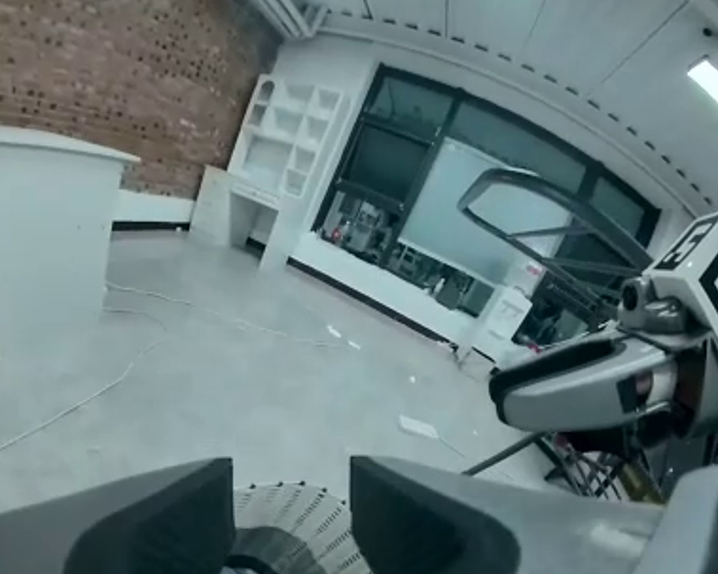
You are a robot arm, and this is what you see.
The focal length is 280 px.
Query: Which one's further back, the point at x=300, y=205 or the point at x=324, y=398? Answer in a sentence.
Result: From the camera's viewpoint, the farther of the point at x=300, y=205 and the point at x=324, y=398 is the point at x=300, y=205.
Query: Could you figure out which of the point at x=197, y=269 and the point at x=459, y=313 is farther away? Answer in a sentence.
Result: Of the point at x=197, y=269 and the point at x=459, y=313, the one with the larger depth is the point at x=459, y=313.
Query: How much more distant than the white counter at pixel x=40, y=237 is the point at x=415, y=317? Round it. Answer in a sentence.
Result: The range offset of the point at x=415, y=317 beyond the white counter at pixel x=40, y=237 is 2.5 metres.
